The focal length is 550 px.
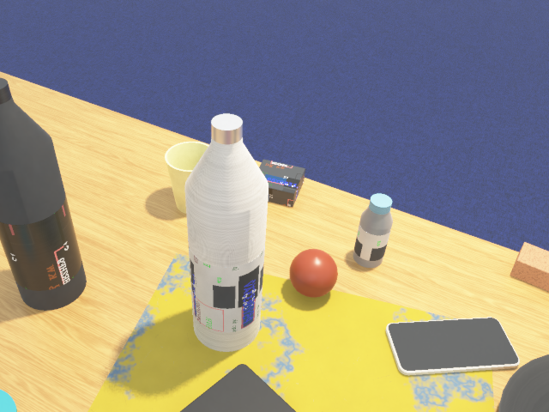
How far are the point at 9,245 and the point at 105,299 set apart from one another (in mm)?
151

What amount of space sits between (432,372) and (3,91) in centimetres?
58.7

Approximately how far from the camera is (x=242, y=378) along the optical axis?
0.649 meters

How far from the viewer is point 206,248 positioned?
1.895 ft

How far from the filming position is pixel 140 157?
0.997 meters

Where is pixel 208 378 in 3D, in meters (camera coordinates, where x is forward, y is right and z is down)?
(0.661, -0.080, 0.209)

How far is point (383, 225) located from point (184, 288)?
0.291 metres

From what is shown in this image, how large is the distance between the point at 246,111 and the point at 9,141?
2.236 m

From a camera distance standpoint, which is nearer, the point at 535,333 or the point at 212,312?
the point at 212,312

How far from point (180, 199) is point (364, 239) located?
0.969 feet

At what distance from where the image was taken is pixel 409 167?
8.090ft

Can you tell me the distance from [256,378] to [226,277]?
0.140m

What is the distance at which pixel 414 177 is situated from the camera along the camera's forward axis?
2414 mm

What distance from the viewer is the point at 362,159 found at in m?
2.496

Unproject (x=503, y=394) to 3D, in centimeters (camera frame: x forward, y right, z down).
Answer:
(64.3, 26.5, 21.9)

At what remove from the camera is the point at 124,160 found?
38.82 inches

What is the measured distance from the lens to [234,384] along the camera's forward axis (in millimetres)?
643

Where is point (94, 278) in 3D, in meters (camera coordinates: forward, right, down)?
(0.770, -0.256, 0.103)

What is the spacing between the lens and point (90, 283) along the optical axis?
0.763m
